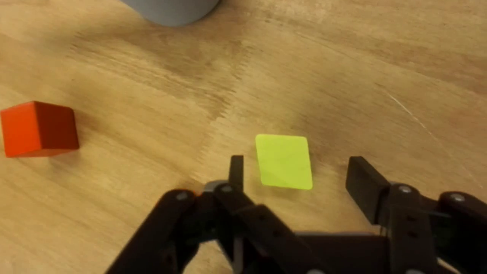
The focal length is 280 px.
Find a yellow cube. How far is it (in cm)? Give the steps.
Position in the image: (285, 161)
Edges: (258, 161), (310, 161)
Size in pixels = 310 − 258 = 52 px
True size ≈ 2.8 cm
Depth = focal length × true size ÷ size in pixels = 280 × 2.8 ÷ 52 = 15.1 cm
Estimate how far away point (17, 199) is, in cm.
21.5
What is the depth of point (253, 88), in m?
0.190
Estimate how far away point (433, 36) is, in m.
0.173
